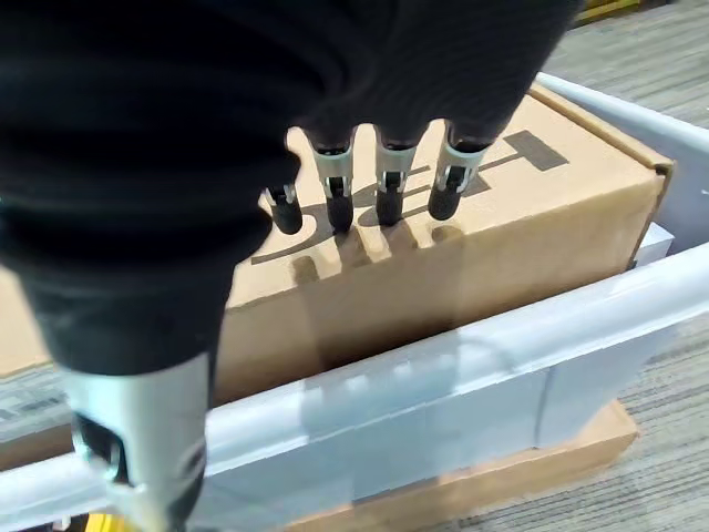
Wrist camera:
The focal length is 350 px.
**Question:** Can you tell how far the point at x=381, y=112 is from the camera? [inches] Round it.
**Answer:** 3 inches

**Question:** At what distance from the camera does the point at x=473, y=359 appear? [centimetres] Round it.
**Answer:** 15 centimetres

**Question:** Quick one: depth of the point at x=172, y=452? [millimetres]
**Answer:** 77 millimetres

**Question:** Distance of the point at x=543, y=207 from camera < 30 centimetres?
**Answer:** yes

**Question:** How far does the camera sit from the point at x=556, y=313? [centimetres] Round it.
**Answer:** 15 centimetres

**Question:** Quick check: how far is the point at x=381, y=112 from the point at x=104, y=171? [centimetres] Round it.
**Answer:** 5 centimetres

